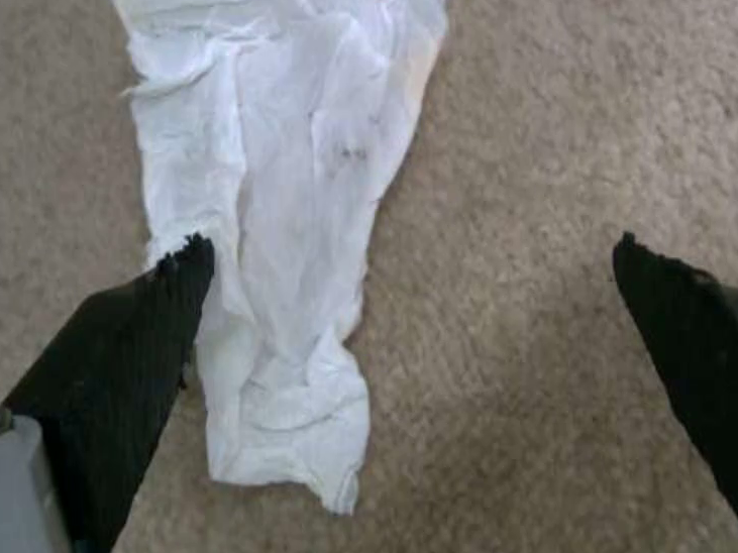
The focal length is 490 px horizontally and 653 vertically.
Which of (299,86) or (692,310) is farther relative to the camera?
(299,86)

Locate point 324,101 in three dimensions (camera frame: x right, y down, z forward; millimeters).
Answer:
(-13, -38, 140)

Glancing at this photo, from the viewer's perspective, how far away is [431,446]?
123mm

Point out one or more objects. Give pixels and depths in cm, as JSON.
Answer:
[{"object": "crumpled white tissue", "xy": [283, 145], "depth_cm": 13.9}]

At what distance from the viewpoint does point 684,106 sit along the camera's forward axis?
13.7 centimetres

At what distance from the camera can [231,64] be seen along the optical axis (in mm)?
149

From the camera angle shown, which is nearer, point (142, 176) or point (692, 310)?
point (692, 310)

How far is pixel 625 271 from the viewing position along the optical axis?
117 mm

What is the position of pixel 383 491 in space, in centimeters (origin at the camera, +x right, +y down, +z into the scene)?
(0.4, 4.0, 12.2)

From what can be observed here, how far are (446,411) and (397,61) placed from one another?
0.076 meters

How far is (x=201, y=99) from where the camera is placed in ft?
0.485

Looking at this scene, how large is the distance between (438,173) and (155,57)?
0.092 meters

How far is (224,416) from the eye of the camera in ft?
0.416

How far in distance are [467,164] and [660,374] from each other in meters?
0.065

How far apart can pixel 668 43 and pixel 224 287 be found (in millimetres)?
140

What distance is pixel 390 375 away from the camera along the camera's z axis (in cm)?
13.0

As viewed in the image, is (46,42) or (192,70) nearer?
(192,70)

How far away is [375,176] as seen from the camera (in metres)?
0.136
